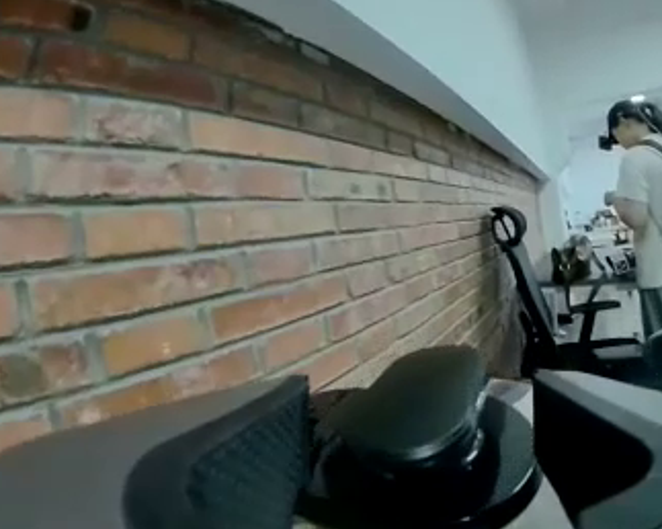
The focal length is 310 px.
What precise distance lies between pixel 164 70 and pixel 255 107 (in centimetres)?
13.2

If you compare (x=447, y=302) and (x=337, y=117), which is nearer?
(x=337, y=117)

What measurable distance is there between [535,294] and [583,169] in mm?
2847

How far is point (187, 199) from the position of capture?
36.3 cm

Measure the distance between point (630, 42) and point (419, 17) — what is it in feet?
9.40

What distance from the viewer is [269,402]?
7.5cm

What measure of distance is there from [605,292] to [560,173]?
1596 millimetres

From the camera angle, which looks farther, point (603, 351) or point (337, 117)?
point (603, 351)

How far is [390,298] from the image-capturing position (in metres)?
0.63

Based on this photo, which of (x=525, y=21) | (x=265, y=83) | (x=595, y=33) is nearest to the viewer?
(x=265, y=83)

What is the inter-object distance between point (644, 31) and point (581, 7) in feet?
2.08

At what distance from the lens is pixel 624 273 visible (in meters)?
1.07

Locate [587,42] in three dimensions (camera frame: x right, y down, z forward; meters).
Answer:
(2.143, -1.976, 1.669)

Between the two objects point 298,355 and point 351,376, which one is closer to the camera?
point 298,355

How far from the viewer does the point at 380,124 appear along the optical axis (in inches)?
24.76

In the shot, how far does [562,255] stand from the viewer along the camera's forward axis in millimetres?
1290

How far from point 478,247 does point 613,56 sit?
8.589 feet

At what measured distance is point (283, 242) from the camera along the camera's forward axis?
0.46 m

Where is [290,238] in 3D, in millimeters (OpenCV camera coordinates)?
(-60, -37, 466)

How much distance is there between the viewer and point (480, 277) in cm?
101.9

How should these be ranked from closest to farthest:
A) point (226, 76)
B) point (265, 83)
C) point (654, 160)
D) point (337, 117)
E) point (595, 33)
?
point (226, 76) < point (265, 83) < point (337, 117) < point (654, 160) < point (595, 33)

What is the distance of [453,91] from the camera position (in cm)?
60.2

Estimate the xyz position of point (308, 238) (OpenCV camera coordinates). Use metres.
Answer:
(-0.035, -0.039, 0.488)
